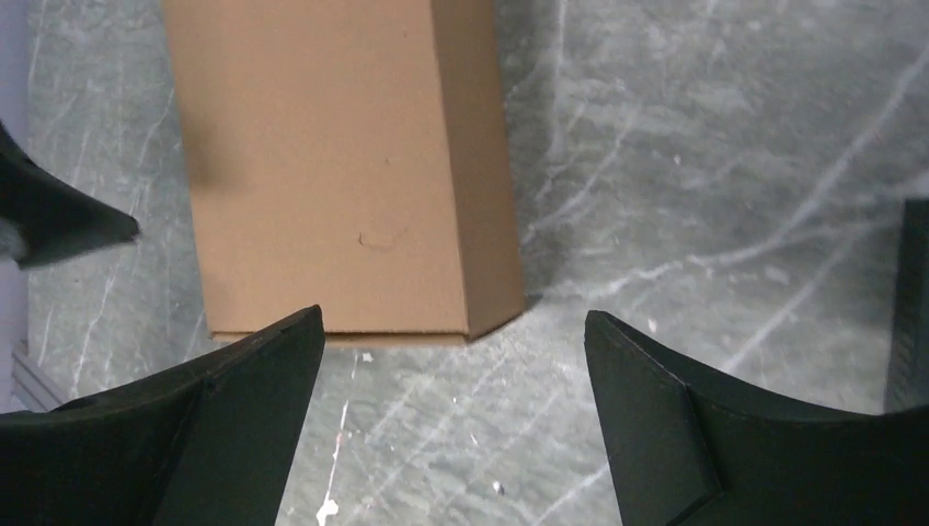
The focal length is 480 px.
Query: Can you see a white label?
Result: No
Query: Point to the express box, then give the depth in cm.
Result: (x=340, y=164), 22.0 cm
